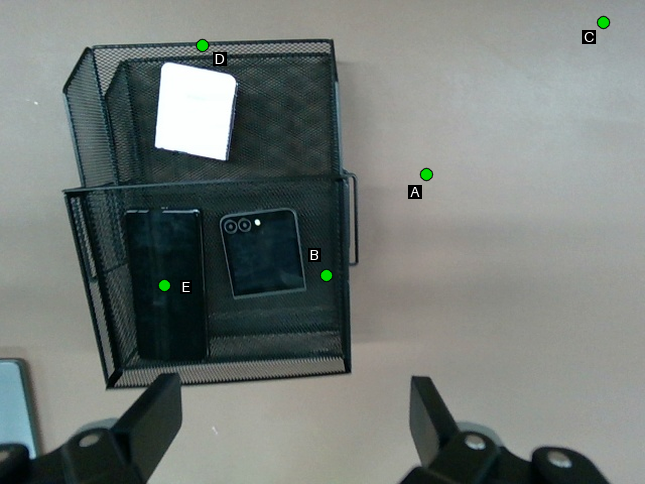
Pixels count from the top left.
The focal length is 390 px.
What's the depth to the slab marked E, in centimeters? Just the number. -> 44.0
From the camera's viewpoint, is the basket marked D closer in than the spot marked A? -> yes
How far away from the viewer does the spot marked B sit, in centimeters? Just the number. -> 51.6
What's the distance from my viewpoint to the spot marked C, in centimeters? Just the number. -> 46.4
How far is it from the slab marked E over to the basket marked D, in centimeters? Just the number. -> 26.3
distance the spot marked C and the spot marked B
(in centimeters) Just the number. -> 45.5
